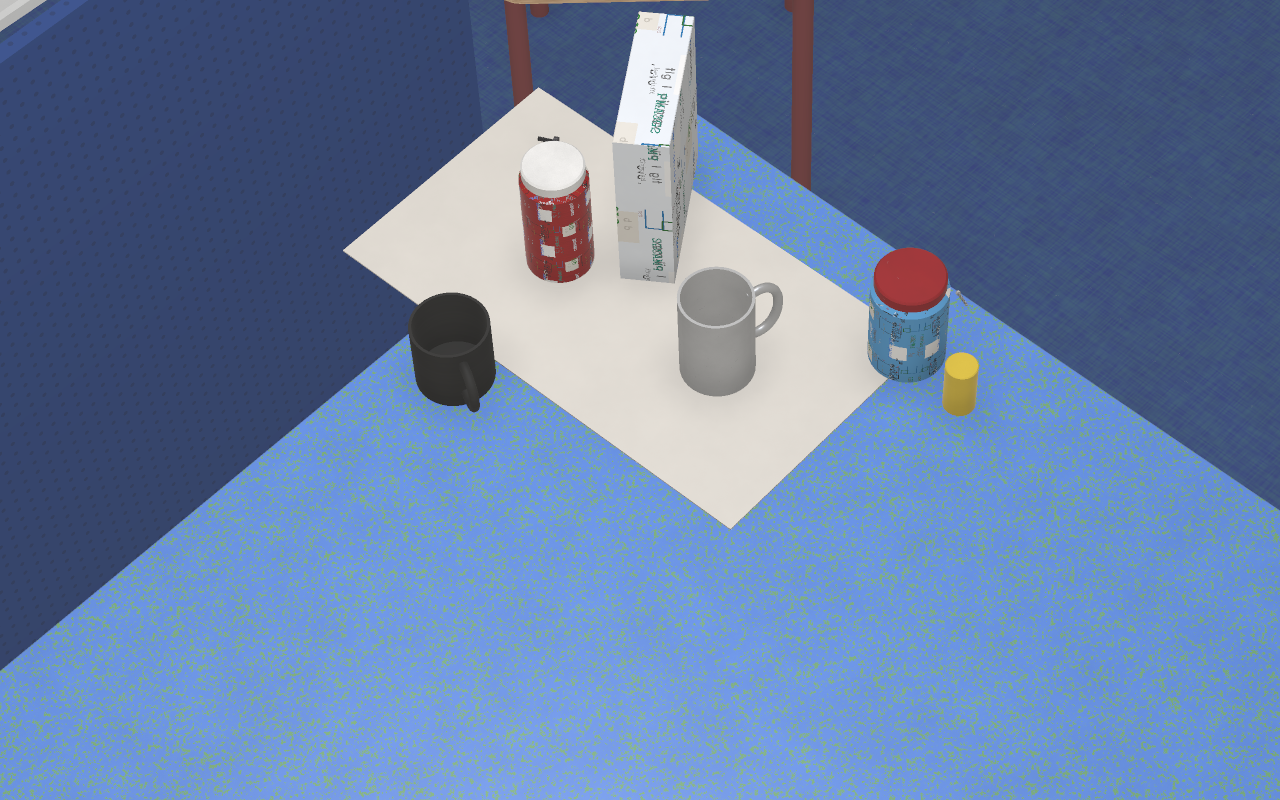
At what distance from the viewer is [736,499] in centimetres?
302.1

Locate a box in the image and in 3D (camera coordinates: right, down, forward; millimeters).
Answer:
[656,147], at (16, -243, 3013)

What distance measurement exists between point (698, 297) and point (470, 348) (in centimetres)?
23.9

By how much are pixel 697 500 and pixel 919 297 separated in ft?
0.948

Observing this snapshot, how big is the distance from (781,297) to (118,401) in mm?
823

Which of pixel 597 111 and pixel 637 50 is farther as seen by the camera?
pixel 597 111

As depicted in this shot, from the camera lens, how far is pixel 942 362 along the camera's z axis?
309.7 centimetres

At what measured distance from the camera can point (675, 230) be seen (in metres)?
3.137

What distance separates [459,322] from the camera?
311.5cm

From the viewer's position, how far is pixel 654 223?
310.6cm

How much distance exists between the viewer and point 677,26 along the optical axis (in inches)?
122.13

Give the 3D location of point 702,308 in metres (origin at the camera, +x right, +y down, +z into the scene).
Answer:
(0.062, -0.090, 3.094)

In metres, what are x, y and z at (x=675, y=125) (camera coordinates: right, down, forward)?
(0.034, -0.266, 3.042)

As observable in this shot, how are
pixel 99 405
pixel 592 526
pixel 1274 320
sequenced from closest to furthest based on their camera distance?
pixel 592 526
pixel 99 405
pixel 1274 320

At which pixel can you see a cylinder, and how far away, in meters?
[960,384], 3.029 meters

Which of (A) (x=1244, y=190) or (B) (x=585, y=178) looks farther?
(A) (x=1244, y=190)

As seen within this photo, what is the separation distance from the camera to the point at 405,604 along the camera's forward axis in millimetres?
2964

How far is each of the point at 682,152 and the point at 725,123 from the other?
4.687ft

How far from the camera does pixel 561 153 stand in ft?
10.140
